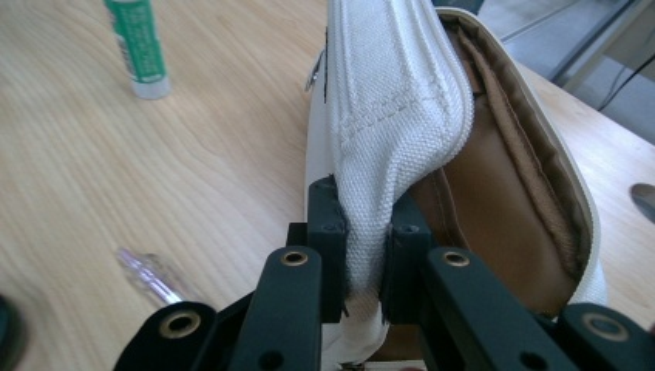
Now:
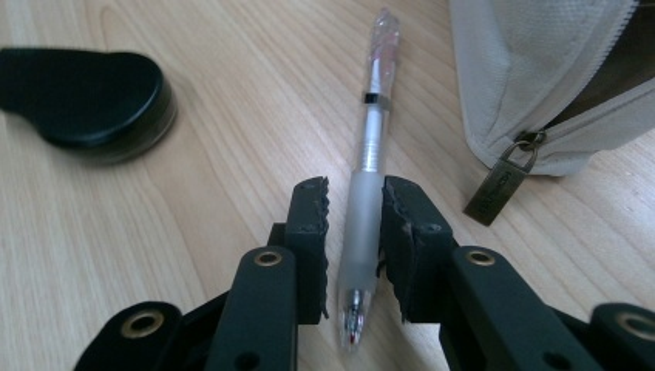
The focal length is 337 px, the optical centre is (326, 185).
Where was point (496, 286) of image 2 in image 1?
on the gripper
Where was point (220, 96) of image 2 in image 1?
[76, 308]
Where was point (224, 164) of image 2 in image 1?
out of view
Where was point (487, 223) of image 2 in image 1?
out of view
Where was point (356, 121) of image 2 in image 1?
hidden
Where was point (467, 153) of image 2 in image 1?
hidden
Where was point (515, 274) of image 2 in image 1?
on the gripper
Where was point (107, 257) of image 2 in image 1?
out of view
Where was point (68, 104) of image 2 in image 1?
out of view
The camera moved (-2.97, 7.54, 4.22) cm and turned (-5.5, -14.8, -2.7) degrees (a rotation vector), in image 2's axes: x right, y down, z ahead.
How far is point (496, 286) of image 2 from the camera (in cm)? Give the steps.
Same point in image 1: it moves with the camera, so can't triangulate
Depth by eye ≈ 6.0 cm
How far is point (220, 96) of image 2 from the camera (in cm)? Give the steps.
Same point in image 1: (76, 308)
Lens distortion: small
With the camera's turn undone = (76, 308) rotated by (5.5, 14.8, 2.7) degrees = (192, 250)
Shift in y = 250 - 96 = 154 px
Pixels from centre = 250 - 185 = 65 px
Depth = (focal length × move down - pixels from centre × move ahead) / shift = (337 × 7.54 - 65 × 4.22) / 154 = (2540.98 - 274.3) / 154 = 2266.68 / 154 = 14.7 cm
